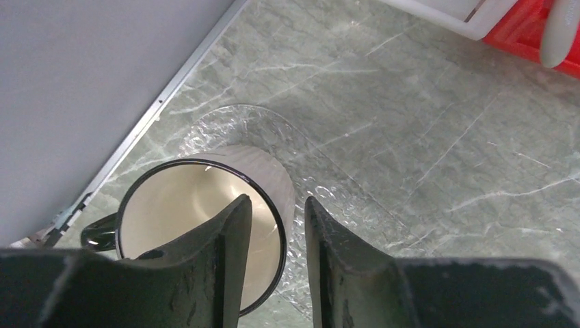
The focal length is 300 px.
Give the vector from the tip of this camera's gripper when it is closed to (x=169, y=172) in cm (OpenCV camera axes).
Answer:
(-6.5, -1.3, 2.5)

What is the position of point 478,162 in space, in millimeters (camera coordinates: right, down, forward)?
(146, -3, 227)

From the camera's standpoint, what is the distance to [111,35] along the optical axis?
17.5cm

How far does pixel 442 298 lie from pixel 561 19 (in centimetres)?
20.6

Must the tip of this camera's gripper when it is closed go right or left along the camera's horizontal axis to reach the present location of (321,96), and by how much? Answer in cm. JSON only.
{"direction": "right", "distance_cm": 3.1}

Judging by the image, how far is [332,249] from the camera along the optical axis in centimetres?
7.9

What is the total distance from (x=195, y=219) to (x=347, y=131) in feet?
0.437

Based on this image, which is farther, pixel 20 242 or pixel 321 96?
pixel 20 242

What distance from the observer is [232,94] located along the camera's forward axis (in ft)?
0.770

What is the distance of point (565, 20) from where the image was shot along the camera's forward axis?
159 millimetres

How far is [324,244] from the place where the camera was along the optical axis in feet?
0.278

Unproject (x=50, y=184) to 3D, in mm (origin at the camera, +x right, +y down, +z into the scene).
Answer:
(-198, 16, 241)

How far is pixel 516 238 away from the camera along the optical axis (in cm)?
23.4

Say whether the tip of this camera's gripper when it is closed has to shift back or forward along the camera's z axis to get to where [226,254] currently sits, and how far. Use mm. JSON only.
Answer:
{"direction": "back", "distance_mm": 65}

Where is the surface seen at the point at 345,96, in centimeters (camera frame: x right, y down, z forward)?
(4.3, -5.3, 22.7)

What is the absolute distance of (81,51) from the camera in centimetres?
16.7

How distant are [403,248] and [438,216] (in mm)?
38

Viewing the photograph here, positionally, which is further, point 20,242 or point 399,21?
point 20,242

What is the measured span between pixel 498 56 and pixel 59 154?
33.5cm

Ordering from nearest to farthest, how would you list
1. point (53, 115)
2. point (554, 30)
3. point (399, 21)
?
point (554, 30) < point (53, 115) < point (399, 21)

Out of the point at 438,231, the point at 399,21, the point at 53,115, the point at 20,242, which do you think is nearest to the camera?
the point at 53,115

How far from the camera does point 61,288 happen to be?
0.032 m

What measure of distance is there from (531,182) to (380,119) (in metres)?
0.127

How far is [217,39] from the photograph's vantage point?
230 millimetres

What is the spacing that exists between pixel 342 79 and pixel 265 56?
0.062 meters

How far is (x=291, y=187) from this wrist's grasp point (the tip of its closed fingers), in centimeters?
8.7

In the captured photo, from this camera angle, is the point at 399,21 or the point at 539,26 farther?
the point at 399,21
